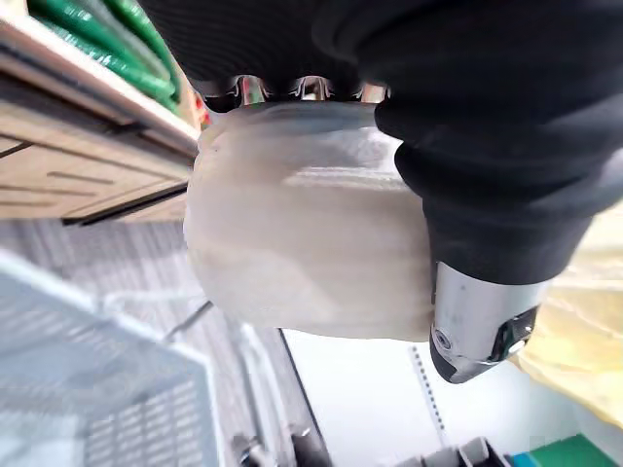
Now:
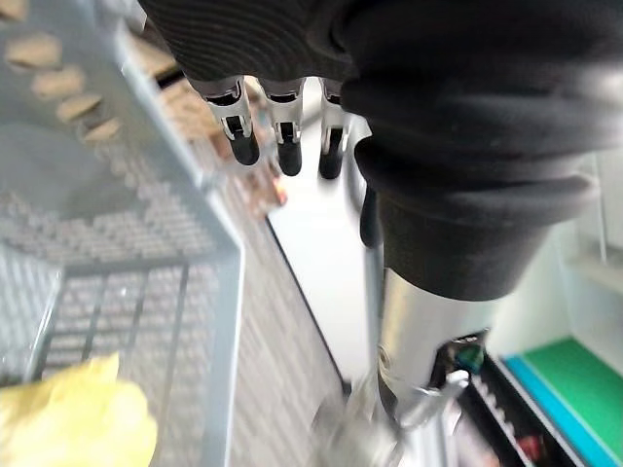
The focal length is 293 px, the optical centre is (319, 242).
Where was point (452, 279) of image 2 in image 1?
on the gripper
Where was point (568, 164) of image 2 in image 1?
moved
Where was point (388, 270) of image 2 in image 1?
on the gripper
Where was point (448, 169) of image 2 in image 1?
on the gripper
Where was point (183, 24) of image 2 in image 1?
on the gripper
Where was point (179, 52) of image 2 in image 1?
on the gripper
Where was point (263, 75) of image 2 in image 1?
on the gripper
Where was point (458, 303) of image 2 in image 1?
on the gripper
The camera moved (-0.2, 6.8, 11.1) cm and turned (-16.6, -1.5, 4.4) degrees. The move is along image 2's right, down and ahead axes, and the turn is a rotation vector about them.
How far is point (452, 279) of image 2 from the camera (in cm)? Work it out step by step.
Match in image 1: it moves with the camera, so can't triangulate
Depth ≈ 8.8 cm
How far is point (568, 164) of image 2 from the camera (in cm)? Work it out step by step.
Match in image 1: it moved, so can't triangulate
Depth ≈ 6.5 cm
